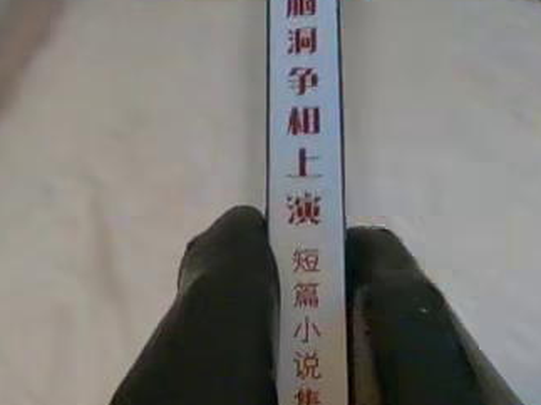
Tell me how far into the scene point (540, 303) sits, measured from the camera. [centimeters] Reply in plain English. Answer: The camera is separated from point (540, 303) by 46.5 cm.
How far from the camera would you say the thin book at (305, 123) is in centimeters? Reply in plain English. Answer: The thin book at (305, 123) sits 9.3 cm from the camera.
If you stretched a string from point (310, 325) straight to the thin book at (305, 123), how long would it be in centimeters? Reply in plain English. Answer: Straight-line distance, point (310, 325) to the thin book at (305, 123): 2.8 cm.
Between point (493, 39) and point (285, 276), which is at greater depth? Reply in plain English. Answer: In this photo, of point (493, 39) and point (285, 276), the more distant one is point (493, 39).
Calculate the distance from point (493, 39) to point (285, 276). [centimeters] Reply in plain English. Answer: The direct distance between point (493, 39) and point (285, 276) works out to 91.8 cm.
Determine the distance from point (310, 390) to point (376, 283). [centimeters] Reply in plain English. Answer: Taking depth into account, point (310, 390) and point (376, 283) are 1.6 cm apart.
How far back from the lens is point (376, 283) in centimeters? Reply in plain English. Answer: In this image, the depth of point (376, 283) is roughly 8.0 cm.
